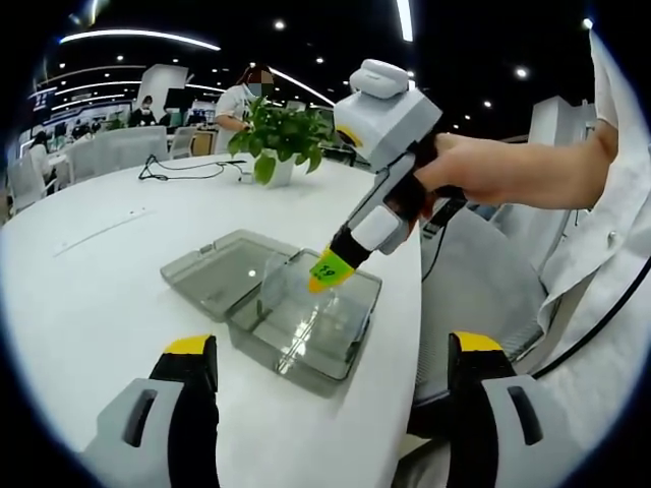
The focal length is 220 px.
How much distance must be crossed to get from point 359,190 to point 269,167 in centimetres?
49.4

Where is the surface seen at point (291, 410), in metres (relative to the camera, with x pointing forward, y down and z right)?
(0.141, 0.143, -0.033)

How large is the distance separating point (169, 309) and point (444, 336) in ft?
1.151

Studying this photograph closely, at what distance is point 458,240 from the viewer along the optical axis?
41.1 centimetres

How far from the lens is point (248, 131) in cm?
61.6

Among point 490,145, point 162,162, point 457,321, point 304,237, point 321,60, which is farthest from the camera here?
point 321,60

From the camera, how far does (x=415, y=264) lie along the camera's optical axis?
1.452ft

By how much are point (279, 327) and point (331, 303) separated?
0.271 ft

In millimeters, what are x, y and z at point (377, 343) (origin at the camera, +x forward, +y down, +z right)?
(235, 120, 57)

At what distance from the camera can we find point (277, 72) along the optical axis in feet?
12.565

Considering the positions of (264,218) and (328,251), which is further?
(264,218)

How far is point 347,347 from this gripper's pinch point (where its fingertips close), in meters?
0.120

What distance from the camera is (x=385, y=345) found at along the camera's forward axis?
0.233 metres

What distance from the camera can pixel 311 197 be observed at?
686 mm

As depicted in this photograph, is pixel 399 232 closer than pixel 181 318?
Yes

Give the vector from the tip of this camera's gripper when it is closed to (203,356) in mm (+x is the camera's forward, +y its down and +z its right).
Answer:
(-45, -10, -58)

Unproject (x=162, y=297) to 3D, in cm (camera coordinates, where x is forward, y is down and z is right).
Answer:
(19.7, 6.6, -20.6)

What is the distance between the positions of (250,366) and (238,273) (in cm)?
11.7

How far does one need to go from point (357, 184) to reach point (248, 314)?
1022 mm

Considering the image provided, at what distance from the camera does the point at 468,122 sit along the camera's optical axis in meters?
3.641

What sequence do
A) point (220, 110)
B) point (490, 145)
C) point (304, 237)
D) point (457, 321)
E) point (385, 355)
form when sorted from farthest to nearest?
point (220, 110) → point (304, 237) → point (457, 321) → point (385, 355) → point (490, 145)

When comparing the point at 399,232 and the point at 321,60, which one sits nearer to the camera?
the point at 399,232

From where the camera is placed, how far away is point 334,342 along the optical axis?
22.3 cm

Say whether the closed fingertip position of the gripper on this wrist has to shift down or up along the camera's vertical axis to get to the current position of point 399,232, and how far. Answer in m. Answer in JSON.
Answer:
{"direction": "up", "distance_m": 0.066}

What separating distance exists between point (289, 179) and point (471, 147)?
70.6cm

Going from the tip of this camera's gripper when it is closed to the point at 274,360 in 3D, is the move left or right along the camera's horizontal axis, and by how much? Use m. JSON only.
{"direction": "left", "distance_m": 0.052}

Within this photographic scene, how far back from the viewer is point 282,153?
0.626 m
